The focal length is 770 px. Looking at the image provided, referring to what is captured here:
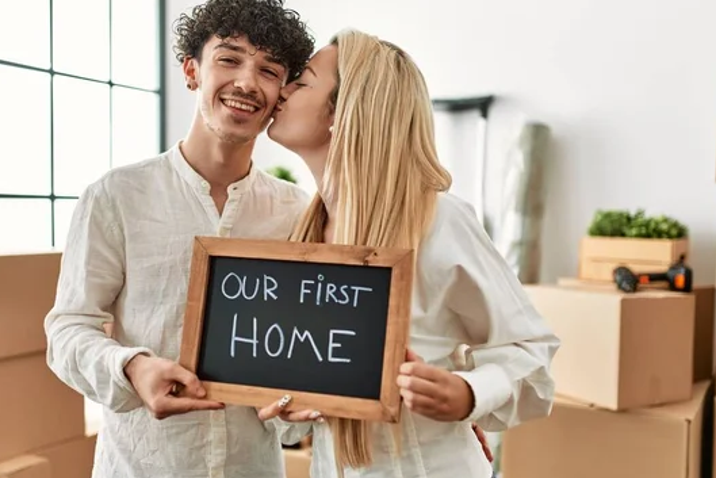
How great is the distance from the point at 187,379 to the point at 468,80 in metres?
2.35

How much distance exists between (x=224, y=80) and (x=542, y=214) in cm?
187

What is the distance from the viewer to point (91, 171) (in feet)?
11.0

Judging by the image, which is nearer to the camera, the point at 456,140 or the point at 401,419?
the point at 401,419

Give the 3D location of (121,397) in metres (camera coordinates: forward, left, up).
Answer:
(1.09, 0.33, -0.22)

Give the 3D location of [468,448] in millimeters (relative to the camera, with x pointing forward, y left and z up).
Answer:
(1096, -157, -298)

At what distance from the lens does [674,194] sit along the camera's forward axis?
2.68m

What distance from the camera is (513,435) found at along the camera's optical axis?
216 centimetres

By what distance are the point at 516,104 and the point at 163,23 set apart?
1.81m

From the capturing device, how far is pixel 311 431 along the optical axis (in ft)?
3.89

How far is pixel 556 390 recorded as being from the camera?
7.05 feet

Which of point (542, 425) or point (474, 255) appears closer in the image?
point (474, 255)

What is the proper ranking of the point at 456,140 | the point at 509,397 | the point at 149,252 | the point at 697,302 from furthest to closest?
1. the point at 456,140
2. the point at 697,302
3. the point at 149,252
4. the point at 509,397

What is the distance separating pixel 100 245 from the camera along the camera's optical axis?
3.95 feet

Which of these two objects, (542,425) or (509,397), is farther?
(542,425)

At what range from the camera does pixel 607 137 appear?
2.81 metres

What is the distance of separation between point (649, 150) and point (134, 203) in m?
2.04

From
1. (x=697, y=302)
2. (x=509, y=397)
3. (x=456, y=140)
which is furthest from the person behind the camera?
(x=456, y=140)

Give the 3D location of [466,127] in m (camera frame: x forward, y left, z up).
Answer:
(3.13, -0.44, 0.45)

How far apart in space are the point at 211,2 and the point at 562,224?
1.94 m

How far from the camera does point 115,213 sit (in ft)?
4.02

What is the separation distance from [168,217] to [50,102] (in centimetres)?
219

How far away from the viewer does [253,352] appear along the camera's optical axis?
40.4 inches
